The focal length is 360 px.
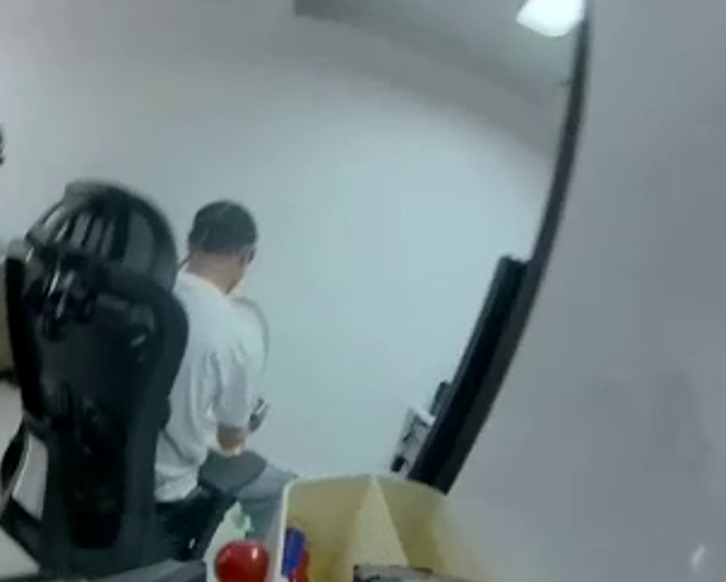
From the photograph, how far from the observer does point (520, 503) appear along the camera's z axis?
0.650 ft

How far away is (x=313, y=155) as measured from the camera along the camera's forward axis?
2.206 m

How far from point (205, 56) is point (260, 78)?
407 millimetres

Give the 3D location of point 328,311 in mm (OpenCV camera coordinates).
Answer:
(-200, 116, 2142)

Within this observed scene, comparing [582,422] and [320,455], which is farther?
[320,455]

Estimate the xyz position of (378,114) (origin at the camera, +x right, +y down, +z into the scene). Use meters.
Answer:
(0.123, -1.098, 2.303)

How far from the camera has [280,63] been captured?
222.2 centimetres

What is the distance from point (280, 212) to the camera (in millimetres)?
2143

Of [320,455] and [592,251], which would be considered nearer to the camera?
[592,251]

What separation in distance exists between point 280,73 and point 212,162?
0.721 meters

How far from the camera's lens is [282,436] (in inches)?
79.36

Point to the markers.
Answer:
(289, 568)

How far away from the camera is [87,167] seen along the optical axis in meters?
1.941

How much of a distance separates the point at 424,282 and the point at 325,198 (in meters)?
0.759

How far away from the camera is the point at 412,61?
2389 mm

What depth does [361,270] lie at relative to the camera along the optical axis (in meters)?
2.196

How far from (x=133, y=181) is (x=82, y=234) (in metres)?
1.850

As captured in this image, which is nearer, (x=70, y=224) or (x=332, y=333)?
(x=70, y=224)
